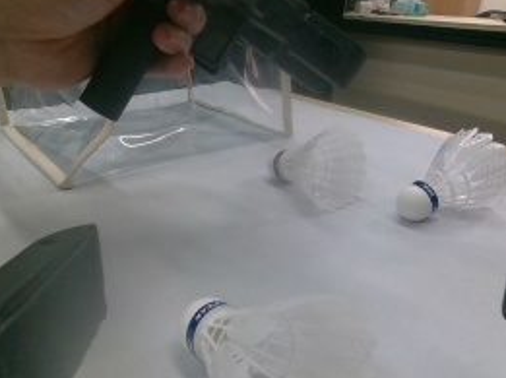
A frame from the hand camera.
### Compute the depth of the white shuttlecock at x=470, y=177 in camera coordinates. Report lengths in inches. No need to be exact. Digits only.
12

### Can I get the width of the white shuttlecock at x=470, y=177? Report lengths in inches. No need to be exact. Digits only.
2

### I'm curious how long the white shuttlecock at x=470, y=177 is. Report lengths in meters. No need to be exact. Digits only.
0.07

